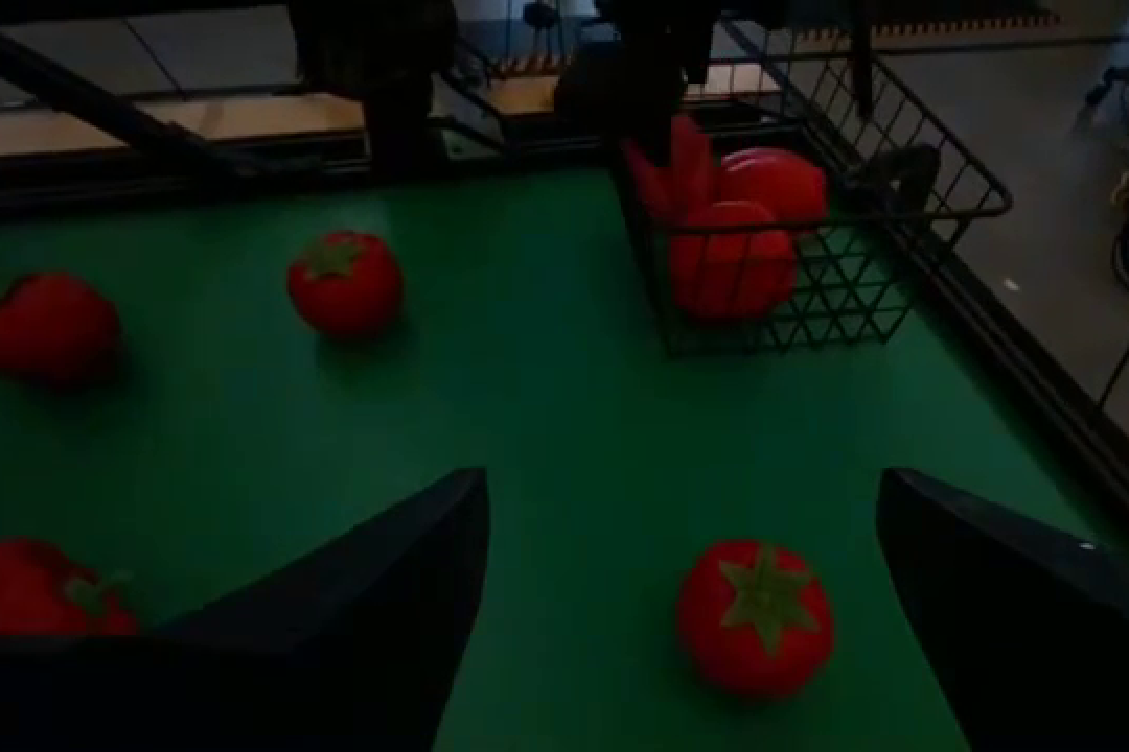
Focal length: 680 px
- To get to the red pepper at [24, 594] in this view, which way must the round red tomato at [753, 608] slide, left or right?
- Left
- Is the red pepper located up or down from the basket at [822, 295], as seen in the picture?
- Down
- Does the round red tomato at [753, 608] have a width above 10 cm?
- No
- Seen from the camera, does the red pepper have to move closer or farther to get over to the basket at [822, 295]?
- Farther
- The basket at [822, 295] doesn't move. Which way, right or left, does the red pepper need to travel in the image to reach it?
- Right
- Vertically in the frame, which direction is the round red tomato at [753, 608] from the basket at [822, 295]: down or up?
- Down
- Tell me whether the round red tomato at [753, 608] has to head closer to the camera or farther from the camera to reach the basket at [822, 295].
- Farther
